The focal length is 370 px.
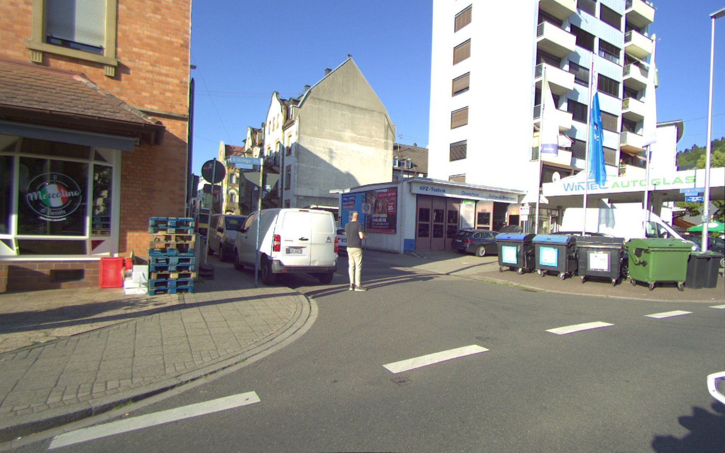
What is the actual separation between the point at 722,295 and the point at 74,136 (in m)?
15.6

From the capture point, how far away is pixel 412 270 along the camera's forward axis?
43.8 feet

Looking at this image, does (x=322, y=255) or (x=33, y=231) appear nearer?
(x=33, y=231)

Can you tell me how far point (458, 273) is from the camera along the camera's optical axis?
13723 millimetres

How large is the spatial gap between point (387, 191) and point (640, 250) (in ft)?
44.4

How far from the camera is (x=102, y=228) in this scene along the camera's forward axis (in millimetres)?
7755

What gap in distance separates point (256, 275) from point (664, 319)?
922 centimetres

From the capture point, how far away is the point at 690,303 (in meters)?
8.36

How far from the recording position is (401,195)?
69.8 feet

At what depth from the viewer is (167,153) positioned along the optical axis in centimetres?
839

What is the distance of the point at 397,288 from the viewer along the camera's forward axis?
9074 mm

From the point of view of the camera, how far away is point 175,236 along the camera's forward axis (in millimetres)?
7735

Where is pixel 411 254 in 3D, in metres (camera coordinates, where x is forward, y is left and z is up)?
(19.81, -2.47, -1.29)

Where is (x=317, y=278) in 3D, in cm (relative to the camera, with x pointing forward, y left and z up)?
(1055, 136, -135)

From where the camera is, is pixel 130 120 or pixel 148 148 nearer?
pixel 130 120

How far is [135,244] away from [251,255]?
9.44ft

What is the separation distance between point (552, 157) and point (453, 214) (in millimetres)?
8637

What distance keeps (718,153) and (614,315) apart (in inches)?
2460

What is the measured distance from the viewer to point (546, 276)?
1249 centimetres

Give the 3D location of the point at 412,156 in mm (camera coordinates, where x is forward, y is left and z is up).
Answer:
(69032, -8794, 12972)

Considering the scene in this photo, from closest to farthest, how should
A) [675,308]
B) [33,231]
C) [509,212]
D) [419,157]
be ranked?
[33,231] < [675,308] < [509,212] < [419,157]

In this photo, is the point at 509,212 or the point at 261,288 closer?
the point at 261,288

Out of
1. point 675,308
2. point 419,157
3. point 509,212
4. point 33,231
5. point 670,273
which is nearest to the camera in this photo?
point 33,231
